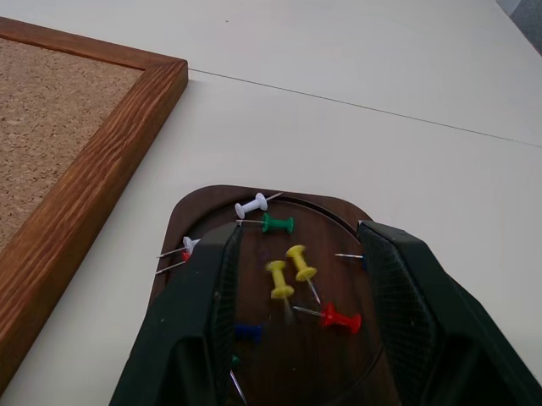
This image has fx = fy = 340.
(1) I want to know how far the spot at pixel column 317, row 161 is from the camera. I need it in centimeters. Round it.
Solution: 20 cm
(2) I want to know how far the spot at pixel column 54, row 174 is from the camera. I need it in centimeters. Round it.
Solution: 14 cm
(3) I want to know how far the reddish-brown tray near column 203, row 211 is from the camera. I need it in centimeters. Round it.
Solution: 14 cm
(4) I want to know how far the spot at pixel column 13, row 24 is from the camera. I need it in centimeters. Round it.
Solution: 20 cm
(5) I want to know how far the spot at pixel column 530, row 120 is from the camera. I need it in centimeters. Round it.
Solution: 27 cm
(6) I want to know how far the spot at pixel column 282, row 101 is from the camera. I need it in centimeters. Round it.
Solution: 23 cm
